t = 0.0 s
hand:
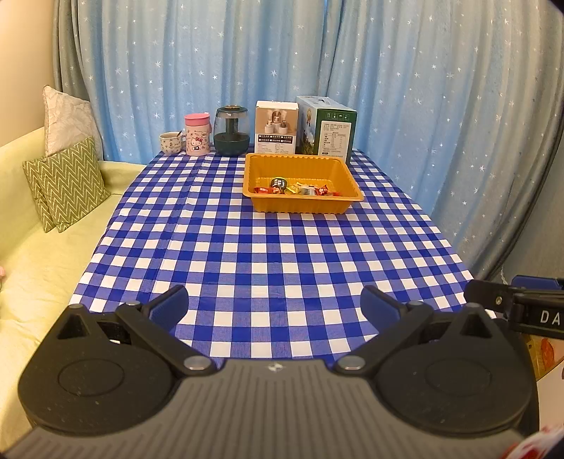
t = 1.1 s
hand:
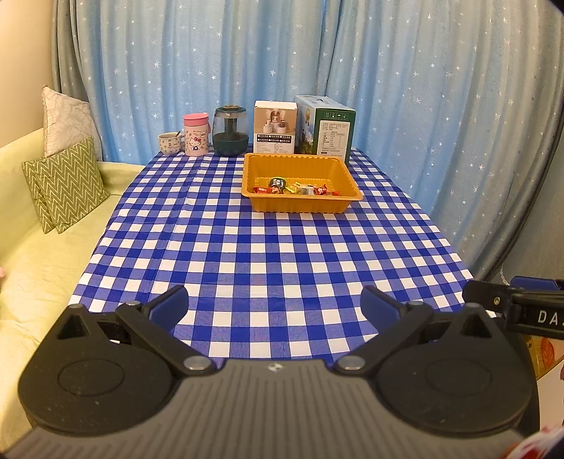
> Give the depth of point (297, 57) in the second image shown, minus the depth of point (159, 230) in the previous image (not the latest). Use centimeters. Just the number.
29.9
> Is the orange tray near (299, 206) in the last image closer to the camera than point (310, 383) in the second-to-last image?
no
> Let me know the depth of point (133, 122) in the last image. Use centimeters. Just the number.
121.1
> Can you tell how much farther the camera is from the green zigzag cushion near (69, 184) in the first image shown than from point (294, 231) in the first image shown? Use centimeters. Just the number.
42.4
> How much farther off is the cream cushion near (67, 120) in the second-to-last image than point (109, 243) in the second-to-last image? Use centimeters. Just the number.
49.3
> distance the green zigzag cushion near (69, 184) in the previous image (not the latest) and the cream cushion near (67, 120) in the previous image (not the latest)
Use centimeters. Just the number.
35.5
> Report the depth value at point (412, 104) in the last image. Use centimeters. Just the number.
90.8
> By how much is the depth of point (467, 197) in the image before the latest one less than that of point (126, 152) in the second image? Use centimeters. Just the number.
27.7
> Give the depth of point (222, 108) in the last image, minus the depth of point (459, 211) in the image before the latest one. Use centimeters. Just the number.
-26.7
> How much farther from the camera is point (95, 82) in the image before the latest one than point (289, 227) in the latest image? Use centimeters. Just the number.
47.6
